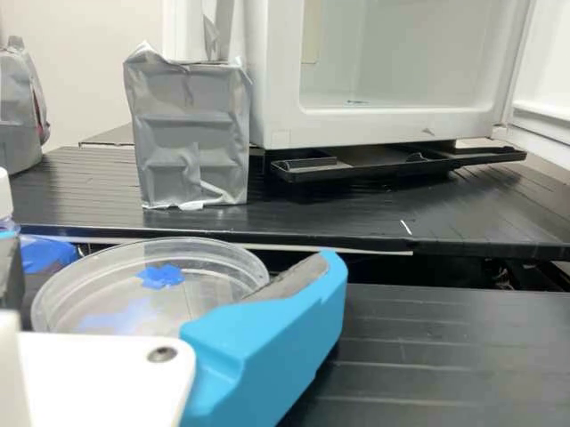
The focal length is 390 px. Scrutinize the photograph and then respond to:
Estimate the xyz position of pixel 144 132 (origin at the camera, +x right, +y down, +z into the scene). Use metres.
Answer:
(-0.109, -0.061, 0.297)

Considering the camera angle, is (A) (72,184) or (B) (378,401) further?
(A) (72,184)

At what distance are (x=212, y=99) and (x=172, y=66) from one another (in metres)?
0.035

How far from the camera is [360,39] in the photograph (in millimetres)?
650

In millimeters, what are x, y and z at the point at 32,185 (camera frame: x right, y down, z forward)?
(-236, -26, 363)

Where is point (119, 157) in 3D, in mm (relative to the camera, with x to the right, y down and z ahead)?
(-205, -68, 474)

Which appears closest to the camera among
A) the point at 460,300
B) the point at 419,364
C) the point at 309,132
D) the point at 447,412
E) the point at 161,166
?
the point at 447,412

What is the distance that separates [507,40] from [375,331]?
0.425 meters

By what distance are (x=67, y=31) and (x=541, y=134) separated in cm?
94.4

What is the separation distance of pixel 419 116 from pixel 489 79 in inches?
4.74

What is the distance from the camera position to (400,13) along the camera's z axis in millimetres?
578

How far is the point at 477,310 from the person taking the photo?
18.5 centimetres

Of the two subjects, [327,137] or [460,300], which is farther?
[327,137]

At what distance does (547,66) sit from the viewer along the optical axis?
1.238ft

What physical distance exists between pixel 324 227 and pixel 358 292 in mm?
101

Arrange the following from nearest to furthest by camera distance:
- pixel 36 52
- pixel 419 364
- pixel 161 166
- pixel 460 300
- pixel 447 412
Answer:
pixel 447 412, pixel 419 364, pixel 460 300, pixel 161 166, pixel 36 52

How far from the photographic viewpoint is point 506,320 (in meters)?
0.179

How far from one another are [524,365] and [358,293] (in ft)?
0.240

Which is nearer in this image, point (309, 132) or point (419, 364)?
point (419, 364)

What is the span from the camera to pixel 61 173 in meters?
0.402

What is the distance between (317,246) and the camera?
27.9 centimetres

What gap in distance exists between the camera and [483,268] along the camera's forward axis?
282 millimetres

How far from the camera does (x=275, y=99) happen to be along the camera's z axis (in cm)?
33.5
